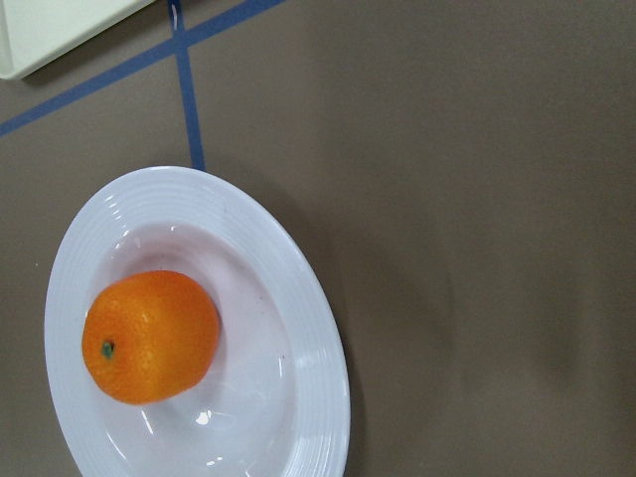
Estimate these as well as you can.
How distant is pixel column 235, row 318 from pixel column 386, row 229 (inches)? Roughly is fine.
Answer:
approximately 4 inches
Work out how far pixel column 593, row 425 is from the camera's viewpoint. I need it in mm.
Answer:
approximately 186 millimetres
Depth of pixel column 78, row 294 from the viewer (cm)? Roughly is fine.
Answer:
approximately 29 centimetres
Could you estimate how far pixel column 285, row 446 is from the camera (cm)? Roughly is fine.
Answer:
approximately 23 centimetres
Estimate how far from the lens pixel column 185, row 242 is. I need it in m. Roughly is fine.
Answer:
approximately 0.26 metres
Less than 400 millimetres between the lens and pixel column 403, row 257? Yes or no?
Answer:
yes
